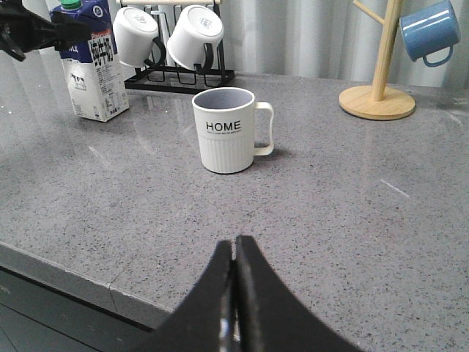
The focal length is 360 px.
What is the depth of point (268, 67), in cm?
80.7
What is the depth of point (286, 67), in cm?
79.6
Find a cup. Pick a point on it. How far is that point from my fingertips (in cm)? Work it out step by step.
Where the fingertips would meet: at (239, 265), depth: about 11.7 cm
Cup: at (217, 102), depth: about 47.9 cm
Ahead = object depth - fingertip depth = 47.9 - 11.7 = 36.2 cm
Right of the fingertips: about -2.7 cm
Down from the fingertips: about -12.0 cm
Distance = sqrt(ahead^2 + right^2 + down^2) = sqrt(36.2^2 + (-2.7)^2 + (-12.0)^2) = 38.2 cm
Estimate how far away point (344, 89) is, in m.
0.697
